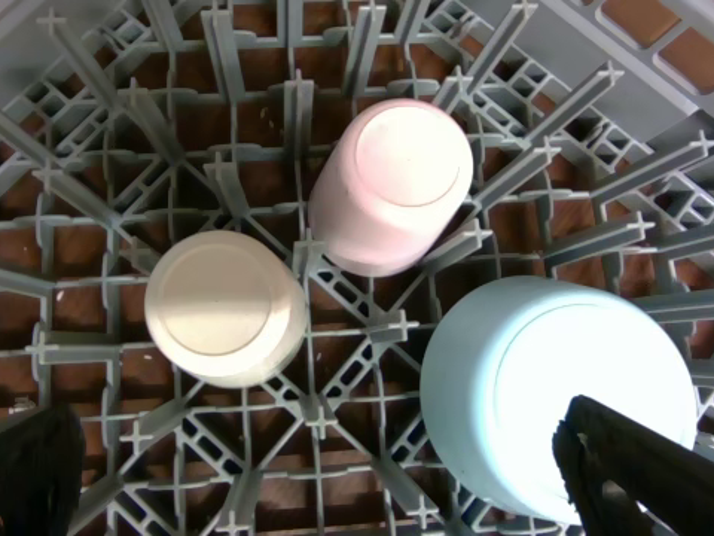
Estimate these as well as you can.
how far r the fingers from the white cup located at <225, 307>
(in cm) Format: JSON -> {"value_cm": 10.0}
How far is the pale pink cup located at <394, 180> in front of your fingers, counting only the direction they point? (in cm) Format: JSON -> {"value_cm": 12.6}
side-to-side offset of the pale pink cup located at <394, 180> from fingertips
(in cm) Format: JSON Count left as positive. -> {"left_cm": -3.3}
